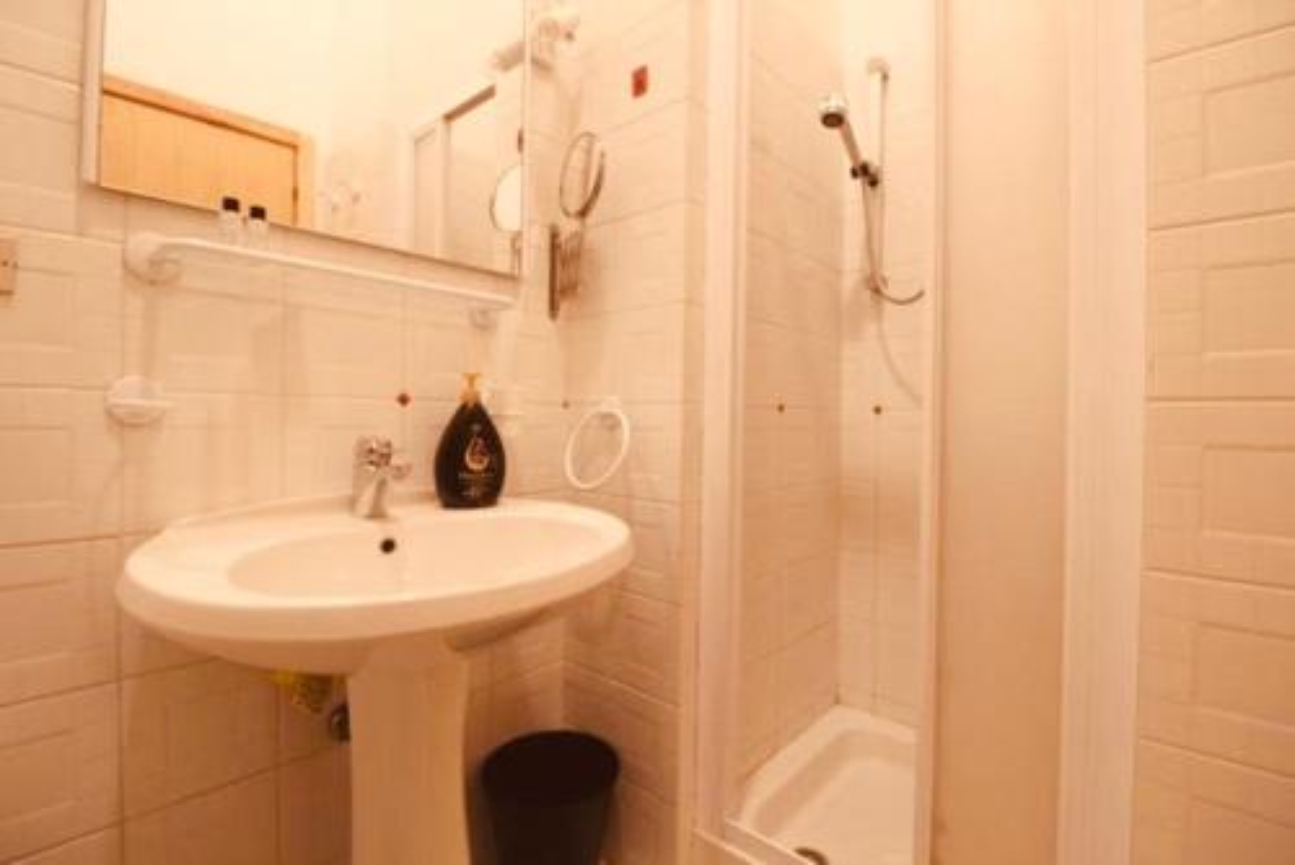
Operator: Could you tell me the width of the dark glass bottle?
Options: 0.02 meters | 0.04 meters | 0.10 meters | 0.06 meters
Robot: 0.10 meters
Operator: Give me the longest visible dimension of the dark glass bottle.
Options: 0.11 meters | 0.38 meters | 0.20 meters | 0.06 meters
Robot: 0.20 meters
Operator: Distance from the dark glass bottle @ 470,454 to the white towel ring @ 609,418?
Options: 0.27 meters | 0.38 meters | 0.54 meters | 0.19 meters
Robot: 0.27 meters
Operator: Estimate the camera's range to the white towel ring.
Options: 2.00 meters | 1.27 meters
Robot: 1.27 meters
